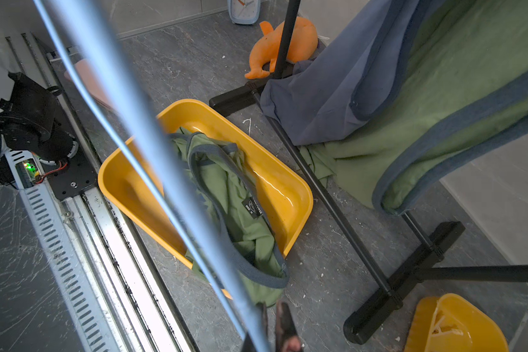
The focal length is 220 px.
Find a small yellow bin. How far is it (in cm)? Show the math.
Pixel: (454, 335)
Edges: (408, 337), (504, 337)
Size in pixels = 504 - 408 = 96 px
Real size ≈ 18.8 cm
Depth = focal length × real size / size in pixels = 220 × 18.8 / 96 = 43.1 cm
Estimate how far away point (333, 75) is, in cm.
27.6
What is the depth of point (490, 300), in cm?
52.7
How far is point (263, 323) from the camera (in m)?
0.067
